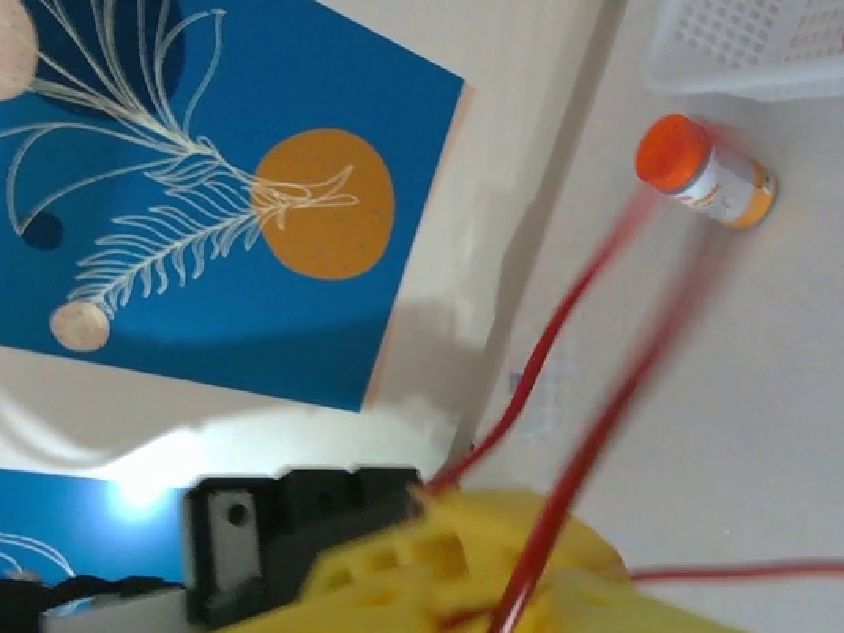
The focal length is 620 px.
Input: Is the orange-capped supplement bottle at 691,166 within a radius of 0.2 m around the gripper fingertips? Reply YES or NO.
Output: NO.
